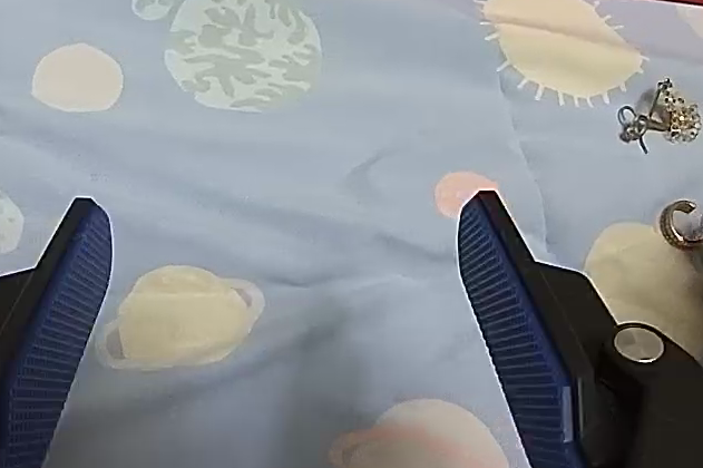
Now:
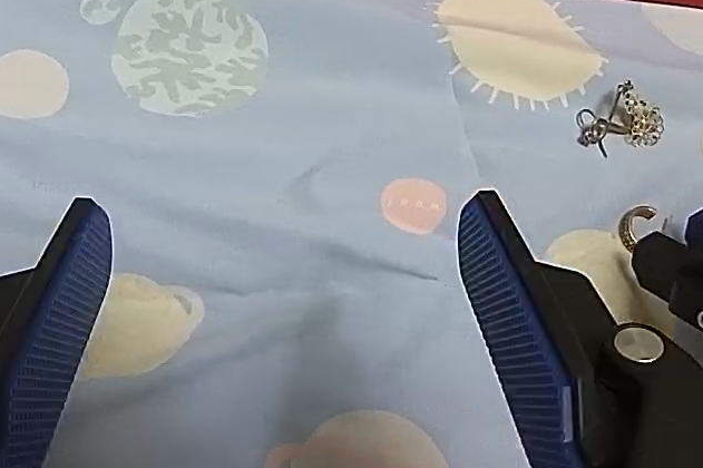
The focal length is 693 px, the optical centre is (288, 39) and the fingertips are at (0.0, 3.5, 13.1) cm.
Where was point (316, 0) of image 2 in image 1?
out of view
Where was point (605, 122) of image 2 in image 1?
[645, 118]
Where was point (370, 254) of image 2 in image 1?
[425, 245]
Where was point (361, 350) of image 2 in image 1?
[419, 340]
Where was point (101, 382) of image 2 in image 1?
[162, 374]
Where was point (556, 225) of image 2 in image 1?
[601, 218]
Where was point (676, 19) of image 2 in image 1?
out of view
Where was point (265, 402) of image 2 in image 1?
[326, 391]
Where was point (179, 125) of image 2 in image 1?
[236, 119]
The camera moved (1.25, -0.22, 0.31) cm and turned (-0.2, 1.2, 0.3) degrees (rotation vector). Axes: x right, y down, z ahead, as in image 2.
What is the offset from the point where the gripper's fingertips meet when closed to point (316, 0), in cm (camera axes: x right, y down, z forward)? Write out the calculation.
Match in image 1: out of view, so can't triangulate
Depth: about 24.2 cm
Right of the camera = (x - centre x) * depth / focal length = (316 - 288) * 24.2 / 693 = 1.0 cm
Down from the camera = (y - centre y) * depth / focal length = (0 - 39) * 24.2 / 693 = -1.4 cm
Offset = (right, down, depth) - fingertips = (1.0, -1.4, 24.2) - (0.0, 3.5, 13.1) = (1.0, -4.9, 11.1) cm
Between the fingers? no
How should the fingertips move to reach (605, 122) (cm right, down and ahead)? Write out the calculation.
Match in image 1: (645, 118)
Lens distortion: too large to triangulate
Depth: about 22.2 cm
Right of the camera: about 11.0 cm
Down from the camera: about 2.9 cm
Offset = (right, down, depth) - fingertips = (11.0, 2.9, 22.2) - (0.0, 3.5, 13.1) = (11.0, -0.6, 9.1) cm
Between the fingers? no
